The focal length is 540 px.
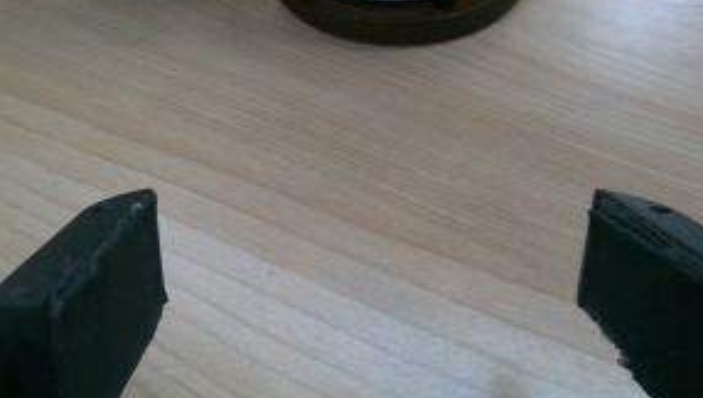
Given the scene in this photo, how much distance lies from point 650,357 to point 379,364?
6.3cm

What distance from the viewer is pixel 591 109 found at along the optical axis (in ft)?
0.581

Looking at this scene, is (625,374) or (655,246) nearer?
(655,246)

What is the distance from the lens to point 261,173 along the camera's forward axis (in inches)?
6.56

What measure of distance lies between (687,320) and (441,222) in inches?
3.20

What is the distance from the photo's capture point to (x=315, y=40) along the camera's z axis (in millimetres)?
201

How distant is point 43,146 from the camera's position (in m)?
0.176

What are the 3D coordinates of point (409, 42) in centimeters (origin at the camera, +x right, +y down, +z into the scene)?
(2.1, -5.7, 19.4)

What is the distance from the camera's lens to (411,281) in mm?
144

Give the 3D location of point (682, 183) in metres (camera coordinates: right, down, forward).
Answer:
(0.096, -0.005, 0.160)

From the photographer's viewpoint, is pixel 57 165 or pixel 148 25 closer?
pixel 57 165

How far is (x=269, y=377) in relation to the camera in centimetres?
13.1

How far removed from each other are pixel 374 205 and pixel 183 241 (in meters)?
0.057

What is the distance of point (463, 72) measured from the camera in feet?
0.619

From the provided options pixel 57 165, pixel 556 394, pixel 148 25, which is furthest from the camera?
pixel 148 25

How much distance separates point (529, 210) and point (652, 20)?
10.2 cm

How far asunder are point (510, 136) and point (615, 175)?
0.106 feet

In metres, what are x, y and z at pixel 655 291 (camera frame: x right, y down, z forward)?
(0.045, 0.014, 0.082)

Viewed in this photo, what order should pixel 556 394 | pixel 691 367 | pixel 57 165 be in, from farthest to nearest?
pixel 57 165, pixel 556 394, pixel 691 367

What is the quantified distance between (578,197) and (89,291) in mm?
136

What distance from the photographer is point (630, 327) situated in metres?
0.089

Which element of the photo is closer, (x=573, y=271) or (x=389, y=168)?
(x=573, y=271)

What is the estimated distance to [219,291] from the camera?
14.4 cm
